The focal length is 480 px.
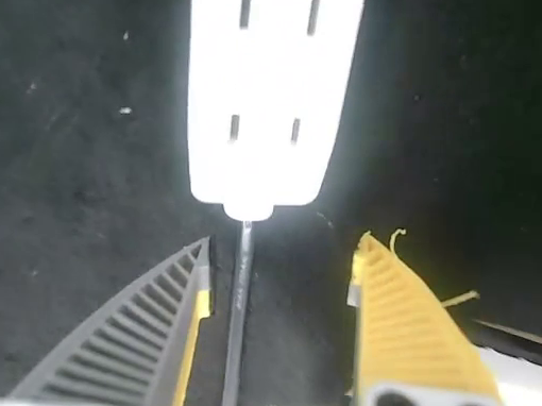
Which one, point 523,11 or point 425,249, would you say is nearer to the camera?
point 523,11

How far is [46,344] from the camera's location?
0.496 ft

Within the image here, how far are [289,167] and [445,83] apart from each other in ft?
0.14

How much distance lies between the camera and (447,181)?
0.434ft

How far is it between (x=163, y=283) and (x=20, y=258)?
52mm

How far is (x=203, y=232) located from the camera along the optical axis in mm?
135

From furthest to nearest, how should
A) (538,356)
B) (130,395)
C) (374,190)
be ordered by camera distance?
(538,356), (374,190), (130,395)

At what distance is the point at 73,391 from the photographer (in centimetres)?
7.9

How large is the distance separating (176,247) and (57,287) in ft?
0.12

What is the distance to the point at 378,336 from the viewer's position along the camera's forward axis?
0.317ft

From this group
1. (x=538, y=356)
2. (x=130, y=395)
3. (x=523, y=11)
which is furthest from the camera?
(x=538, y=356)

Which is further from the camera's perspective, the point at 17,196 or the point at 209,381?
the point at 209,381

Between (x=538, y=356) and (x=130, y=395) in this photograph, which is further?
(x=538, y=356)

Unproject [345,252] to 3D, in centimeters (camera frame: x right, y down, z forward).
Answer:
(2.2, 1.4, 14.1)

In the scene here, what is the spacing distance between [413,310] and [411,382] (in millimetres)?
20

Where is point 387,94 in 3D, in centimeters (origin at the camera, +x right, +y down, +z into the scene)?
(2.9, -2.7, 11.9)

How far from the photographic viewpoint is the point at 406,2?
0.356ft

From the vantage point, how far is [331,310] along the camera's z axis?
0.15 metres

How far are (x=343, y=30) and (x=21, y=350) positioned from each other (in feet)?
0.44

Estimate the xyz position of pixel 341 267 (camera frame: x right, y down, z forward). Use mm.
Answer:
(21, 19, 144)

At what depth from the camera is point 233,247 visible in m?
0.14

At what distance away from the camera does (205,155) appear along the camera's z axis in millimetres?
110

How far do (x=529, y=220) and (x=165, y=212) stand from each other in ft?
0.34
